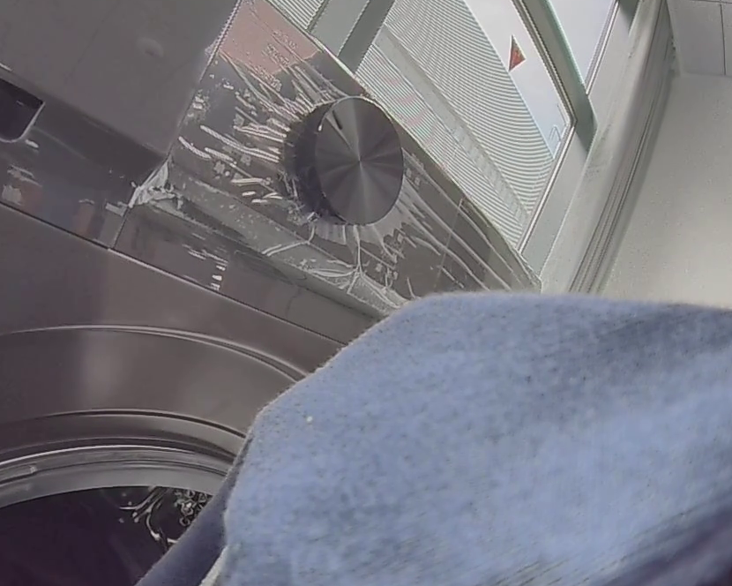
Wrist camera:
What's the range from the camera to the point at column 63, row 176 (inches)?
5.1
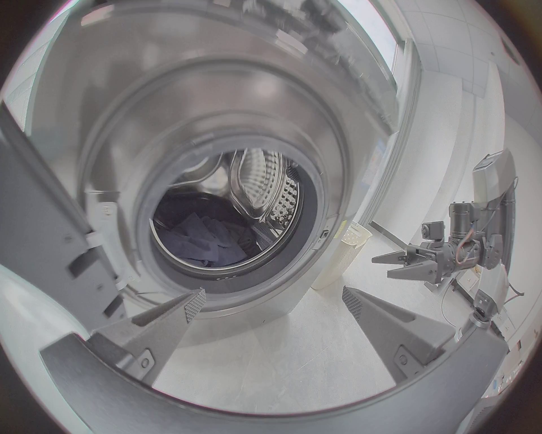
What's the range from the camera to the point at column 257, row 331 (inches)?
19.0
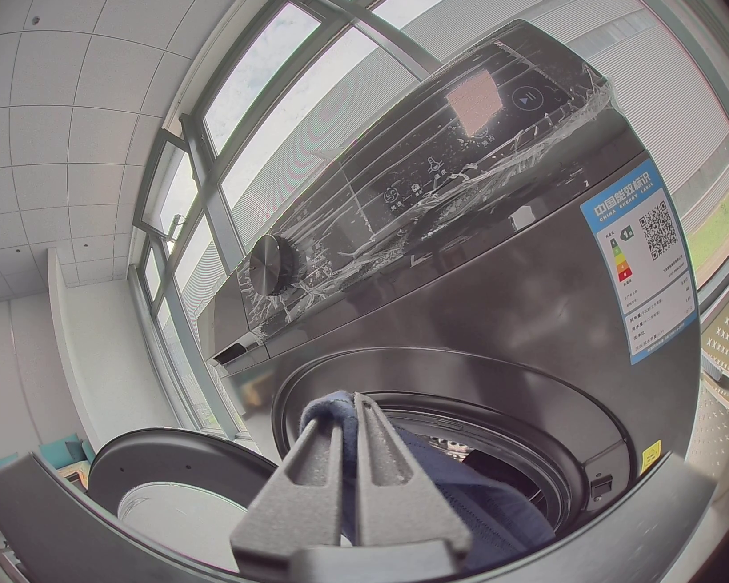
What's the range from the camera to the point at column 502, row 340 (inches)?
5.4
